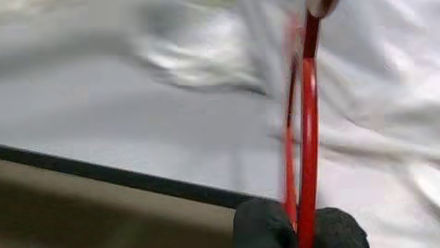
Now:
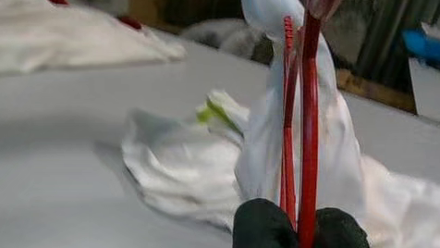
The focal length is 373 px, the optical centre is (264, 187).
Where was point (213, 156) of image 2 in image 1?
[225, 30]
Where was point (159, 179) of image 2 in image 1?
[179, 60]
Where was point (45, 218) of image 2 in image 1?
[87, 107]
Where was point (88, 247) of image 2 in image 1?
[130, 119]
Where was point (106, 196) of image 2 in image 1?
[136, 84]
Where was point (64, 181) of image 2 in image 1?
[95, 81]
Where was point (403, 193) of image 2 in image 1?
[418, 4]
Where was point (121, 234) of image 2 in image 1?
[157, 107]
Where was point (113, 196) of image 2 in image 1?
[141, 83]
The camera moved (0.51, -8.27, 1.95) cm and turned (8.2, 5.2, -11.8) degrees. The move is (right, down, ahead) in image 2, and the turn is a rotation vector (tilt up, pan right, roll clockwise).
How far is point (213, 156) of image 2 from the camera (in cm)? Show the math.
Same point in image 1: (225, 30)
Lens distortion: small
Without the rotation = (225, 30) rotated by (-8.2, -5.2, 11.8) degrees = (220, 80)
Disparity in y = 80 - 156 = -76 px
Pixels from centre = 80 - 187 = -107 px
Depth = (focal length × move down - pixels from centre × move ahead) / disparity = (373 × (-8.27) - (-107) × 1.95) / (-76) = (-3084.71 - (-208.65)) / (-76) = -2876.06 / (-76) = 37.8 cm
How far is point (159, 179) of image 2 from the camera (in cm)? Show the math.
Same point in image 1: (179, 60)
Lens distortion: small
Without the rotation = (179, 60) rotated by (-8.2, -5.2, 11.8) degrees = (169, 97)
Disparity in y = 97 - 179 = -82 px
Pixels from centre = 97 - 187 = -90 px
Depth = (focal length × move down - pixels from centre × move ahead) / disparity = (373 × (-8.27) - (-90) × 1.95) / (-82) = (-3084.71 - (-175.5)) / (-82) = -2909.21 / (-82) = 35.5 cm
